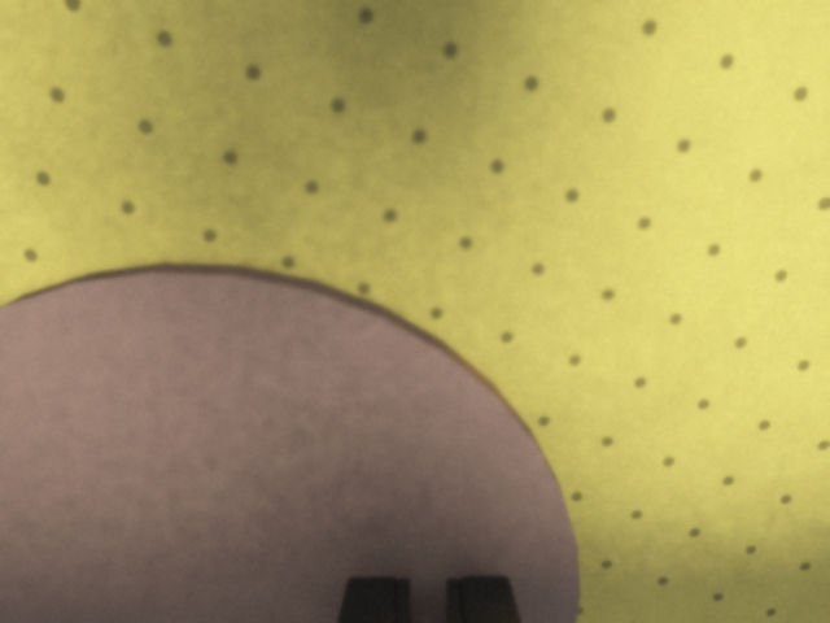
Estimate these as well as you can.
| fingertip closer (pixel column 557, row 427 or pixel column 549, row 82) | pixel column 557, row 427 |
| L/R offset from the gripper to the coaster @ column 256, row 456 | left 2.2 cm |
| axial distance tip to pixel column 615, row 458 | 0.6 cm |
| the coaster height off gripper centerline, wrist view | up 2.7 cm |
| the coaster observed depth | 7.8 cm |
